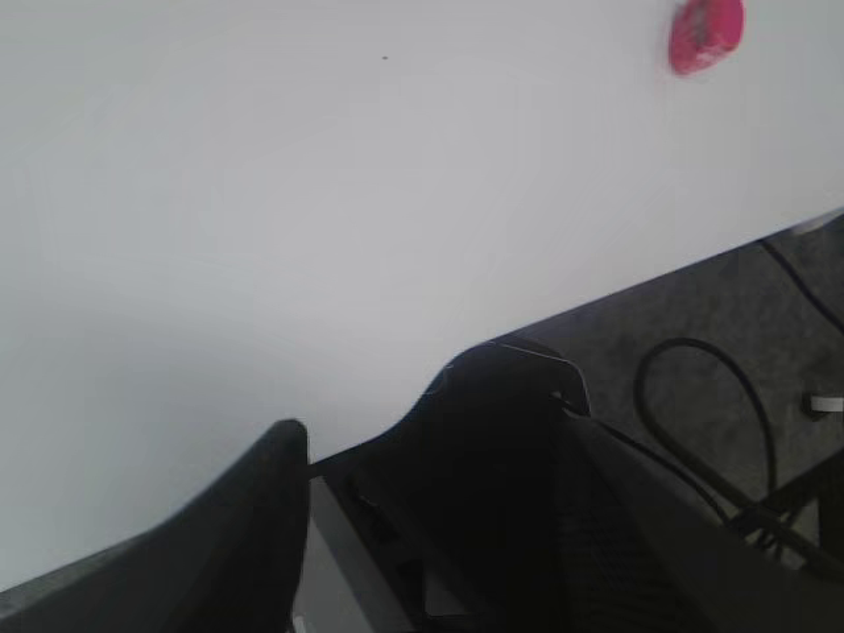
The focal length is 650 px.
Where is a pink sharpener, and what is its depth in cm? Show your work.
Position in the image: (706, 32)
Endpoints: (669, 38), (741, 38)
Span in pixels = 741 - 669 = 72 px
True span ≈ 3.6 cm
Distance = focal length * true span / span in pixels = 650 * 3.6 / 72 = 32.5 cm
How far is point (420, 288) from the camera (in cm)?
32.0
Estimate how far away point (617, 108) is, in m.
0.35
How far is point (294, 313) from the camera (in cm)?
30.0
